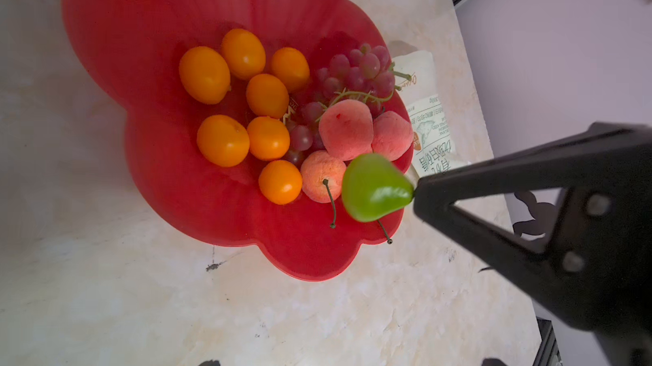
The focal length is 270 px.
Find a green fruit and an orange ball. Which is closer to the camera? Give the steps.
Green fruit: at (378, 191), depth: about 12.4 cm
Orange ball: at (281, 176), depth: about 20.4 cm
Compare the depths: 12.4 < 20.4
Answer: green fruit
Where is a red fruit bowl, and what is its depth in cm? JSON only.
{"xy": [132, 33], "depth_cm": 14.9}
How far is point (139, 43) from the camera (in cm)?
15.4
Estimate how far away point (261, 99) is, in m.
0.206
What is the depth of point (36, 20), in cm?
15.1
